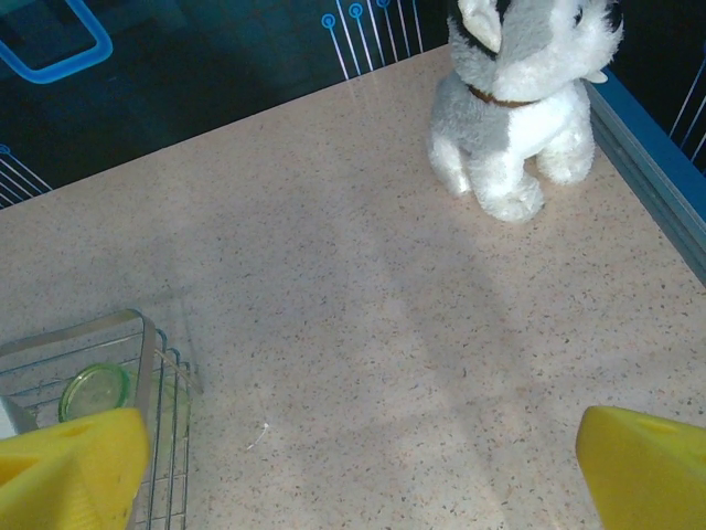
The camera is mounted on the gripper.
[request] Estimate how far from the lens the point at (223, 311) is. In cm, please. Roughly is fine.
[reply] 46cm
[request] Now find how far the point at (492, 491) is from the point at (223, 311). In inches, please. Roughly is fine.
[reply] 12in
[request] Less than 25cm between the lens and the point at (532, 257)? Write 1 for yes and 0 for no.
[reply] 0
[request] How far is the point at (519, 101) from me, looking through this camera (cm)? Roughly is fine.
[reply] 33cm
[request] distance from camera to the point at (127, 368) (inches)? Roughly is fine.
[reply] 18in
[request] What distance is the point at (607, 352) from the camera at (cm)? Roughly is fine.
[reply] 34cm
